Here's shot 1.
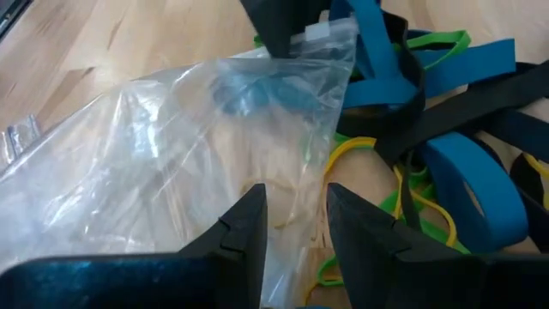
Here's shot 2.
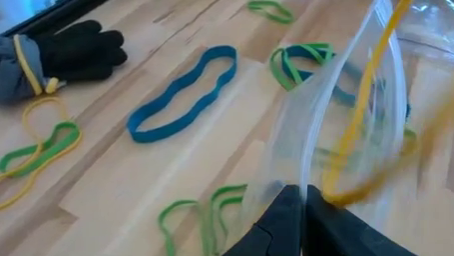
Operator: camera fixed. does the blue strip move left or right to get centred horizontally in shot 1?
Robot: Left.
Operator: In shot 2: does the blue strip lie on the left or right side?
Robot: Left.
